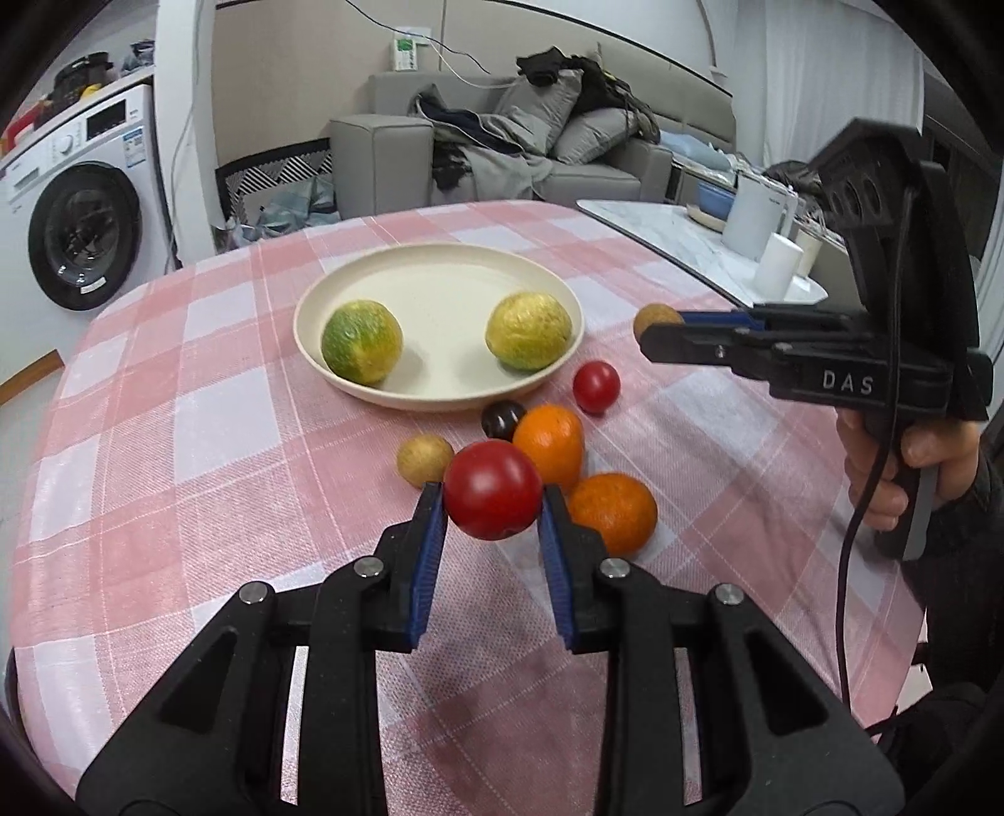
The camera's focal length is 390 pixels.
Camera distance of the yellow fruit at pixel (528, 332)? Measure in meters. 0.210 meters
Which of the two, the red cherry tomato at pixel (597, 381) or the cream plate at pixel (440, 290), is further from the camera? the cream plate
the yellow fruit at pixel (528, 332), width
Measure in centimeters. 4.8 centimeters
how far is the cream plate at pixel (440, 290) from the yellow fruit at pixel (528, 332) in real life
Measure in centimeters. 12.1 centimeters
